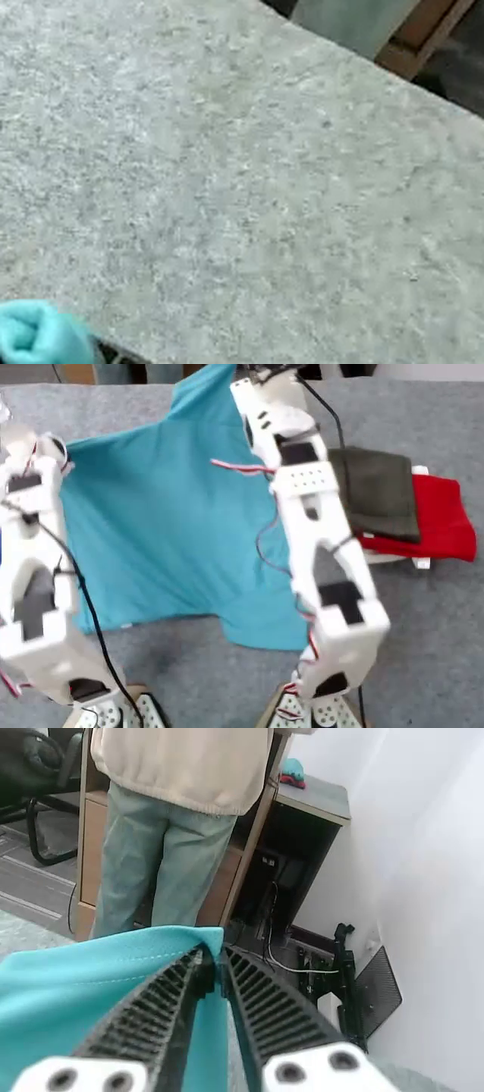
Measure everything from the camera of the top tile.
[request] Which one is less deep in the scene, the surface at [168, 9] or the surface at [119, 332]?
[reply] The surface at [119, 332] is nearer.
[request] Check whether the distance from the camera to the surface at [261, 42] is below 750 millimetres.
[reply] Yes
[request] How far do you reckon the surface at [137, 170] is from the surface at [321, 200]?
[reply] Estimated: 64 millimetres.
